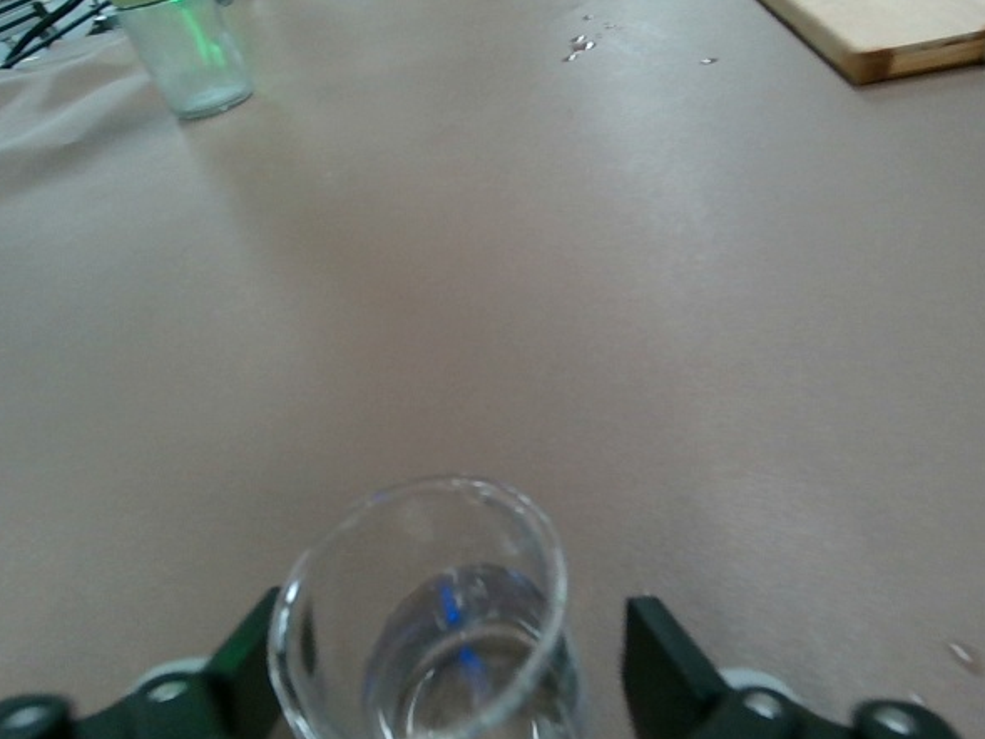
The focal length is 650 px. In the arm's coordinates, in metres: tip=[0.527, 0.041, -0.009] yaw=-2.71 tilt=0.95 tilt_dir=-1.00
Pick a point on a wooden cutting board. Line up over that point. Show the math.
Wooden cutting board: pixel (883, 25)
Spot straight below the gripper: (474, 611)
Offset right in the image ≈ 0.221 m
Offset up in the image ≈ 0.300 m
Image right, in the arm's axes = (cos(yaw), sin(yaw)) = (cos(-2.71), sin(-2.71)) = (-0.908, -0.418)
Image up, in the arm's axes = (-sin(yaw), cos(yaw)) = (0.418, -0.908)
Move = offset right · image right + offset up · image up = 0.221 · (-0.908, -0.418) + 0.300 · (0.418, -0.908) = (-0.075, -0.365) m
Goal = tip + move = (0.527, 0.041) + (-0.075, -0.365) = (0.452, -0.324) m
Distance to move = √((-0.075)² + (-0.365)²) = 0.373 m
Already lined up (within 0.02 m)? 0.373 ≥ 0.02, so no
